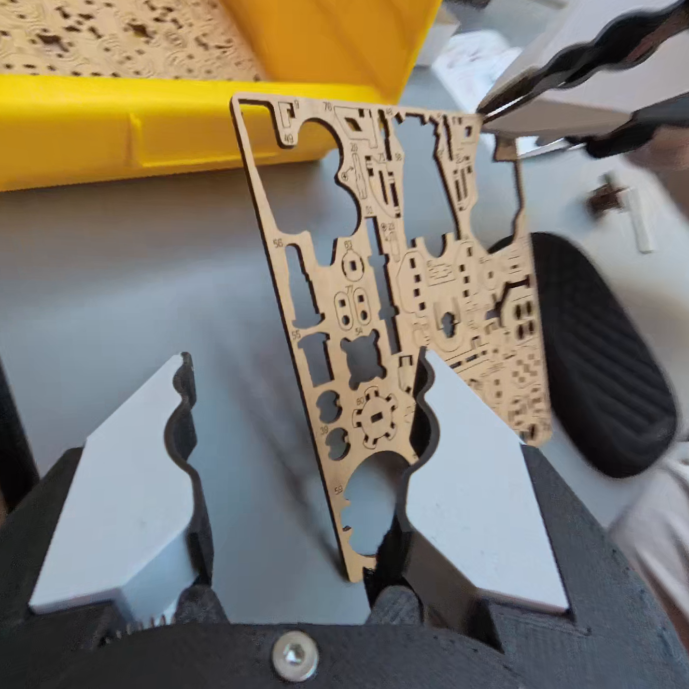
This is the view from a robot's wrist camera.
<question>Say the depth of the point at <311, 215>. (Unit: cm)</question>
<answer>23.6 cm</answer>
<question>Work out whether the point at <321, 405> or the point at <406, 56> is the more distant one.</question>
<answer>the point at <406, 56></answer>
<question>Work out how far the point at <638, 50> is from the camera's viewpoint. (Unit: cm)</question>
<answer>23.4 cm</answer>
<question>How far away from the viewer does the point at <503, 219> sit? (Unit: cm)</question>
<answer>34.5 cm</answer>
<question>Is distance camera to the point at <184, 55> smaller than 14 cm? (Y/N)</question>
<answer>N</answer>
